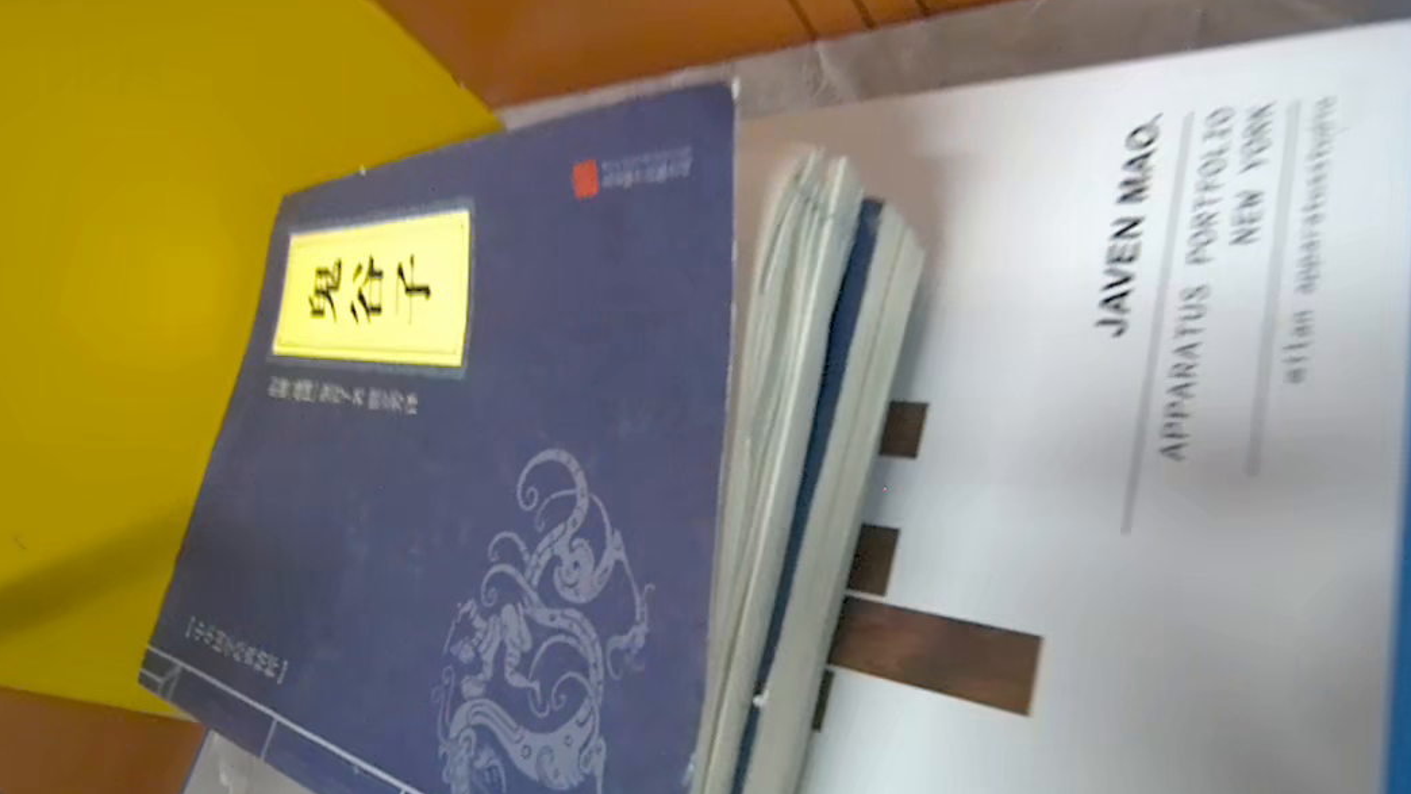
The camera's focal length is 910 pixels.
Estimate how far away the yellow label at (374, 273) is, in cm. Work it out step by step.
Actual size ≈ 3.3 cm
Endpoints: (367, 362), (379, 220)
Apparent size = sqrt((379 - 367)^2 + (362 - 220)^2) = 143 px
Depth = focal length * actual size / apparent size = 910 * 3.3 / 143 = 21.0 cm
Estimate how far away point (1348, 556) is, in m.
0.132
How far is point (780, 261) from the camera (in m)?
0.154
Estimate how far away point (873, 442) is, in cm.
17.0
